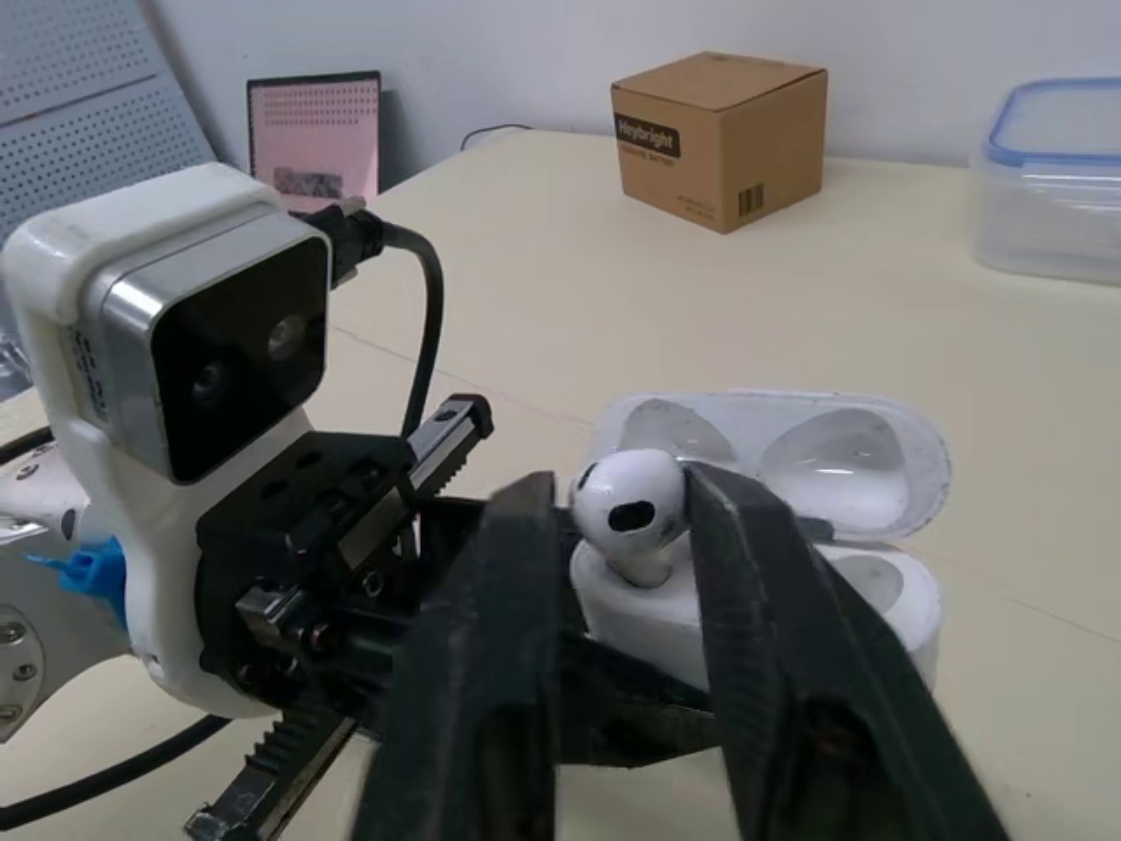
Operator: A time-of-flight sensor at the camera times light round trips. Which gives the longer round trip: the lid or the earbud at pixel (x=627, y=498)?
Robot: The lid.
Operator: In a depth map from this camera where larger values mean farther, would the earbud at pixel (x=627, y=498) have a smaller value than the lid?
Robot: Yes.
